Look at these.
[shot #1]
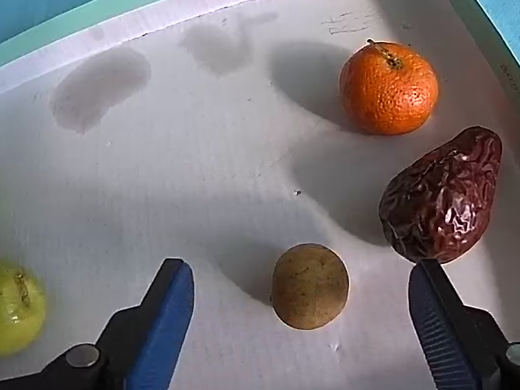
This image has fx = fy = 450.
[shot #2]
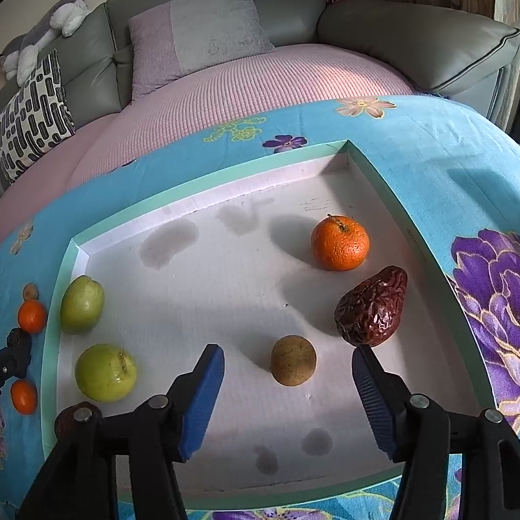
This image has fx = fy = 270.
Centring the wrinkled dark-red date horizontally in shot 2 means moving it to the left.
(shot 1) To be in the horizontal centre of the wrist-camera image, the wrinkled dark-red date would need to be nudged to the left.
